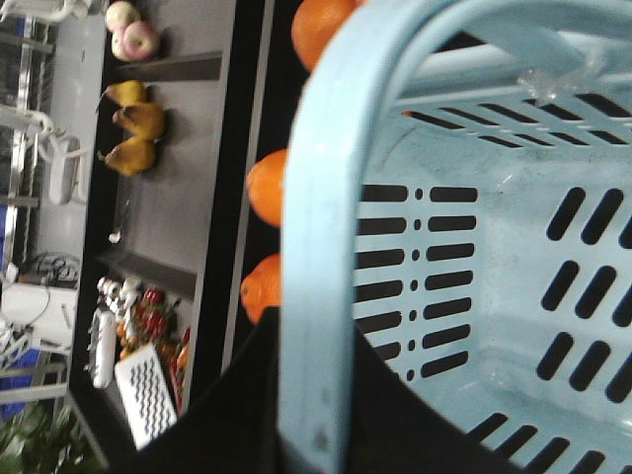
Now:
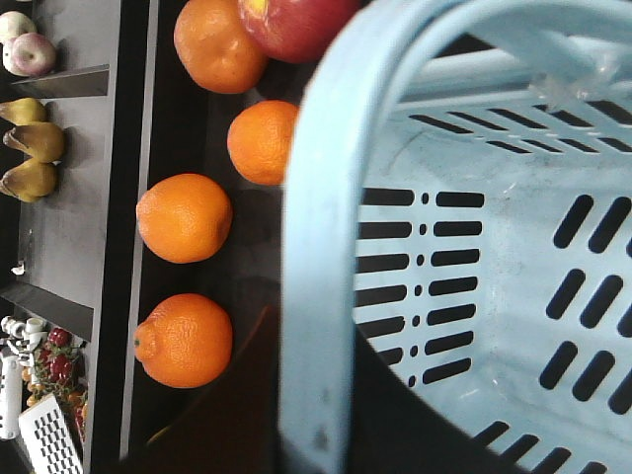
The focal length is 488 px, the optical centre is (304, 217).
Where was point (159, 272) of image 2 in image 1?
[263, 233]
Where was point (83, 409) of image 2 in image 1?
[178, 358]
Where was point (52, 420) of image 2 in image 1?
[148, 368]
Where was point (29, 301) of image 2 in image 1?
[125, 265]
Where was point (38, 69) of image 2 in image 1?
[144, 55]
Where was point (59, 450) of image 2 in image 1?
[152, 395]
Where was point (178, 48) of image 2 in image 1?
[295, 38]
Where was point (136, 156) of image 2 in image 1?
[241, 134]
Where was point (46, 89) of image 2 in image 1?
[151, 73]
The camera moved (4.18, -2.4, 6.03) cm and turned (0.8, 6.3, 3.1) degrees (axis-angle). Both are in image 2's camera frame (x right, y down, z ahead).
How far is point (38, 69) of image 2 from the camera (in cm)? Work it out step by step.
Same point in image 1: (144, 55)
Lens distortion: small
Corrected for the turn = (144, 55) rotated by (-0.8, -6.3, -3.1) degrees = (74, 66)
Disparity in x = 74 - 38 = 36 px
Pixels from centre = 74 - 304 = -230 px
Depth = (focal length * move right - pixels from centre * move ahead) / disparity = (488 * 4.18 - (-230) * 6.03) / 36 = (2039.84 - (-1386.9)) / 36 = 3426.74 / 36 = 95.2 cm
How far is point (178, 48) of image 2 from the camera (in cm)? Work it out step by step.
Same point in image 1: (295, 38)
Lens distortion: small
Corrected for the turn = (295, 38) rotated by (-0.8, -6.3, -3.1) degrees = (232, 46)
Disparity in x = 232 - 178 = 54 px
Pixels from centre = 232 - 304 = -72 px
Depth = (focal length * move right - pixels from centre * move ahead) / disparity = (488 * 4.18 - (-72) * 6.03) / 54 = (2039.84 - (-434.16)) / 54 = 2474 / 54 = 45.8 cm
